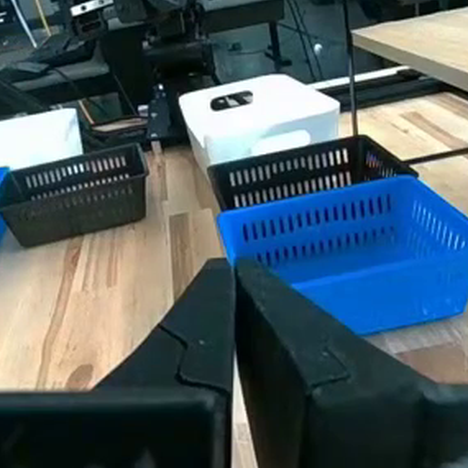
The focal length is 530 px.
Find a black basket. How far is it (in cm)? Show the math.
Position in the image: (73, 196)
Endpoints: (2, 213), (144, 180)
Apparent size = √((144 - 2)² + (213 - 180)²) = 146 px
Physical size ≈ 14.3 cm
Distance = focal length × physical size / apparent size = 530 × 14.3 / 146 = 51.9 cm
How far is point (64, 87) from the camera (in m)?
1.12
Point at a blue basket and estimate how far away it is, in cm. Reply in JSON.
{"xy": [373, 245], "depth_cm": 42.1}
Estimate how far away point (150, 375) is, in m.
0.06
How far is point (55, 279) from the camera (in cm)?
47.8
